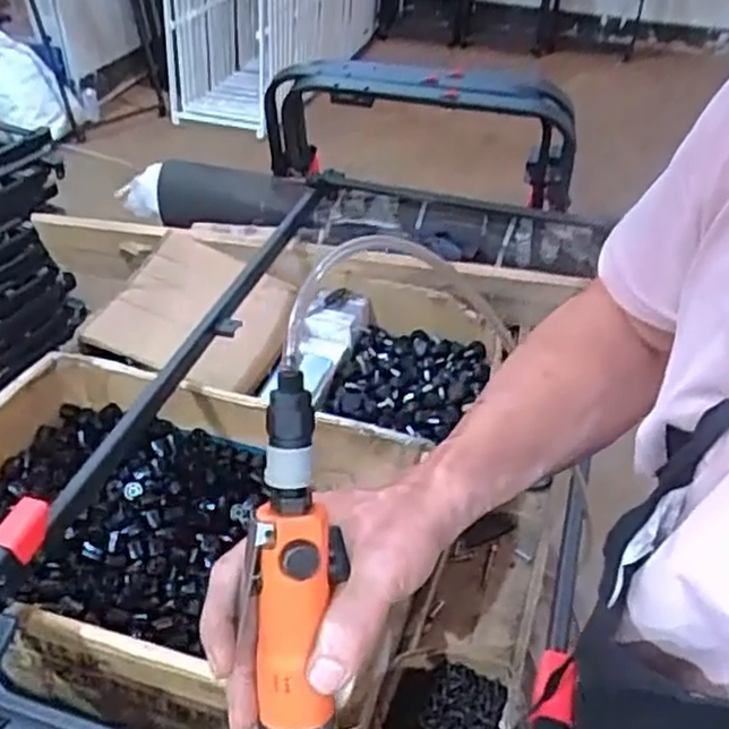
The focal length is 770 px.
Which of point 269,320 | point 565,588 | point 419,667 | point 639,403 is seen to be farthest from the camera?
point 269,320

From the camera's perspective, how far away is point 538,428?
1.614 ft

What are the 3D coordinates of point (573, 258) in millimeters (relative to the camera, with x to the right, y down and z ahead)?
(321, -163, 1183)

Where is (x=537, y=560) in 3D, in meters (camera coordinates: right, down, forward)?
(0.224, 0.255, 0.998)

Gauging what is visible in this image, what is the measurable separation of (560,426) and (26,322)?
5.571ft

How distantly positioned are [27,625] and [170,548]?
0.684 feet

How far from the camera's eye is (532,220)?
1.197m

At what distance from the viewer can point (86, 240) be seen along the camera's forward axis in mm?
1330

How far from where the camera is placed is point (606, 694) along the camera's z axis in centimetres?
43.9

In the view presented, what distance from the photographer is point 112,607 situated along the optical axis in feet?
2.702

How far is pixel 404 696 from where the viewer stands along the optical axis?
81.6 centimetres

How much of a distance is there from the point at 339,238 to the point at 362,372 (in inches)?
10.03

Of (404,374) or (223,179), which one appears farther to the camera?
(223,179)

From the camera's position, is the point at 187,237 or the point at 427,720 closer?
the point at 427,720

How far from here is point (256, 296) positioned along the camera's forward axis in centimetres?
115.5

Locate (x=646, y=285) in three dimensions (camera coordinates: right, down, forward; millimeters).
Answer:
(163, -46, 445)

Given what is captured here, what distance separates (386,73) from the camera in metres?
1.212

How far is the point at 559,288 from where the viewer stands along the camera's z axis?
3.877 ft

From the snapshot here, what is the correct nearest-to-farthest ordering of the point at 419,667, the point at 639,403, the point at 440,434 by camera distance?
the point at 639,403 < the point at 419,667 < the point at 440,434

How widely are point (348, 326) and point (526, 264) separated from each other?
0.960ft

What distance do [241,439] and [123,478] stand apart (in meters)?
0.151

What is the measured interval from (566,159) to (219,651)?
1.004 m

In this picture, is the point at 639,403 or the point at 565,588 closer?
the point at 639,403
